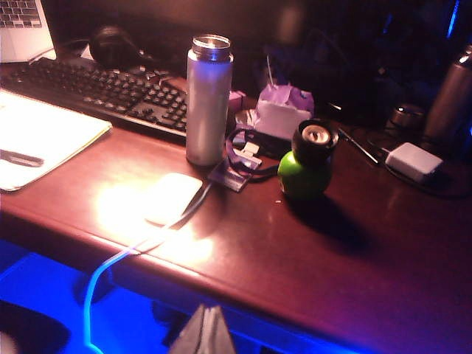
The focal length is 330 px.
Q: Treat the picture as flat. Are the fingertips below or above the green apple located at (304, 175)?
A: below
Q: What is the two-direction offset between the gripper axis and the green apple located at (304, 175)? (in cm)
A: right 9.6, down 15.4
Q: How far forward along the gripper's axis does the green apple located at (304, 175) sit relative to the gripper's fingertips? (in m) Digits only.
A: 0.366
